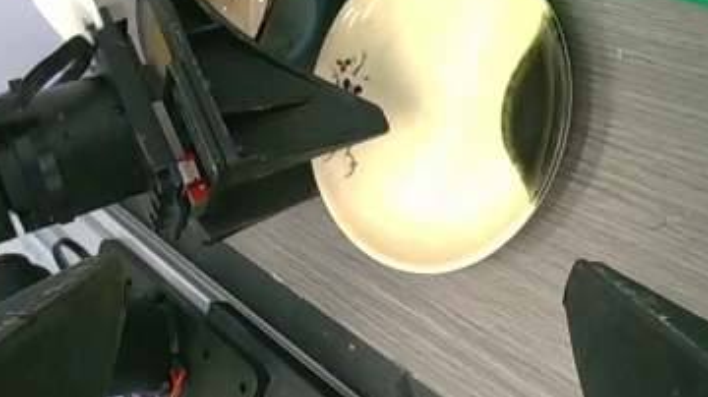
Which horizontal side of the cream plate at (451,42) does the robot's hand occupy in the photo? left
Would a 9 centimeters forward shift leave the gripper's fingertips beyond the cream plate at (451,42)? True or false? false
